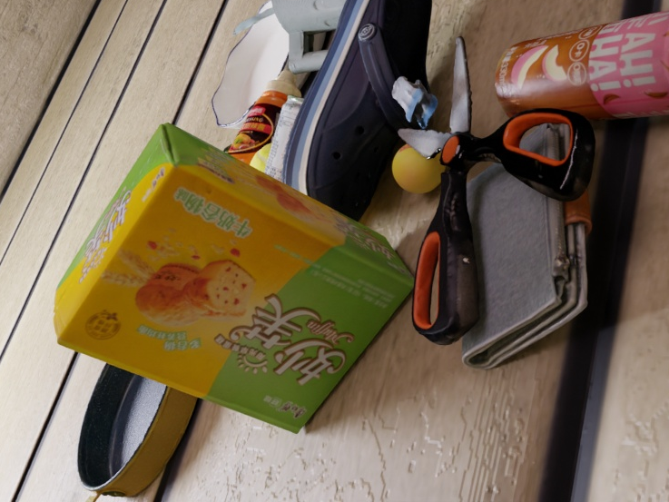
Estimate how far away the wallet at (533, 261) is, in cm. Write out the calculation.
Edges: (529, 129), (524, 349)
Physical span parallel to the image plane ≈ 13.3 cm
Apparent span = sqrt((529 - 524)^2 + (349 - 129)^2) = 220 px
Focal length ≈ 830 px
Distance = focal length * physical span / apparent span = 830 * 13.3 / 220 = 50.2 cm
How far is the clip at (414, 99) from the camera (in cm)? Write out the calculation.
Edges: (394, 82), (430, 118)
Physical span parallel to the image plane ≈ 3.7 cm
Apparent span = sqrt((430 - 394)^2 + (118 - 82)^2) = 51 px
Distance = focal length * physical span / apparent span = 830 * 3.7 / 51 = 60.2 cm
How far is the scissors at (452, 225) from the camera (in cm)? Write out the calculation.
Edges: (574, 112), (426, 338)
Physical span parallel to the image plane ≈ 17.0 cm
Apparent span = sqrt((574 - 426)^2 + (338 - 112)^2) = 270 px
Distance = focal length * physical span / apparent span = 830 * 17.0 / 270 = 52.3 cm
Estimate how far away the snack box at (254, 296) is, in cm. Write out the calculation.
Edges: (95, 223), (356, 362)
Physical span parallel to the image plane ≈ 21.4 cm
Apparent span = sqrt((356 - 95)^2 + (362 - 223)^2) = 296 px
Distance = focal length * physical span / apparent span = 830 * 21.4 / 296 = 60.0 cm
